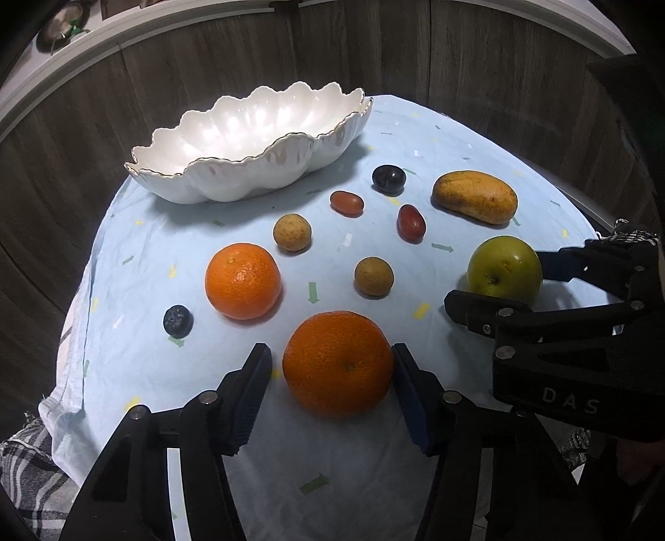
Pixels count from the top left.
Q1. If the apple and the dull orange fruit near x=338, y=361 were packed in a box in reverse order from how the photo shows them, which side would the dull orange fruit near x=338, y=361 be on, right or left?
A) left
B) right
A1. B

Q2. Looking from the camera, where would a wedge on the apple stop it from drifting sideways into the dull orange fruit near x=338, y=361, right or left?
A) right
B) left
A2. B

